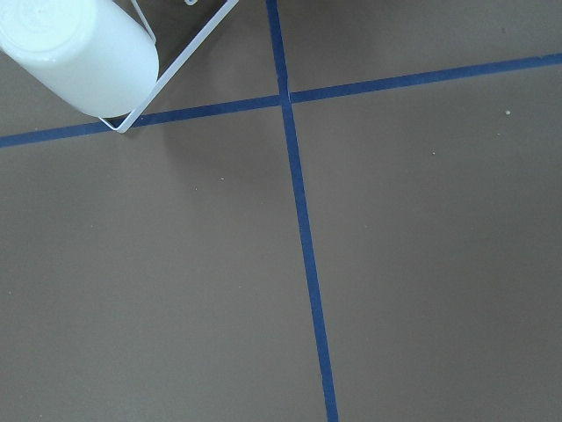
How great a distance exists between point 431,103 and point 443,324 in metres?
0.201

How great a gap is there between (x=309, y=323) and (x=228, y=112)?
0.674 ft

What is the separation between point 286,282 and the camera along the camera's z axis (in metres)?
0.371

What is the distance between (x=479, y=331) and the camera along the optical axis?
0.369 m

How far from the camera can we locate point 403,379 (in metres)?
0.370

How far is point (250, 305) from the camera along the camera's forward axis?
37.1 centimetres

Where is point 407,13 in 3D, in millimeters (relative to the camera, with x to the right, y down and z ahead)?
(115, -182, 371)

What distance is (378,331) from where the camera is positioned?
37.0 cm

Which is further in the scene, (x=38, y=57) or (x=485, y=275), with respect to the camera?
(x=485, y=275)

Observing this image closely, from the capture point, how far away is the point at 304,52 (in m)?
0.372

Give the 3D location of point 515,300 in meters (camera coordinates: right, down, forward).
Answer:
(0.211, 0.079, 0.369)

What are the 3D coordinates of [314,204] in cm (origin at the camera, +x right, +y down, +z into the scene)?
(3.0, -0.8, 37.1)

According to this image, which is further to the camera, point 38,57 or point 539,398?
point 539,398

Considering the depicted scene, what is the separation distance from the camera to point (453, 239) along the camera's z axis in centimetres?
37.0

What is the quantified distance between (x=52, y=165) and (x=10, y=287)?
119 millimetres

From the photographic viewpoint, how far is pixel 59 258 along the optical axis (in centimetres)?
37.3

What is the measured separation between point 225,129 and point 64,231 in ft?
0.571

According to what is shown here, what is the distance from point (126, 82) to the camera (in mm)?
262

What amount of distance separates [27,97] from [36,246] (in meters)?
0.138

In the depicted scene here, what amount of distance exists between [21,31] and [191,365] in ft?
0.945

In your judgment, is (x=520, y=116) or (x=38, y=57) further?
(x=520, y=116)
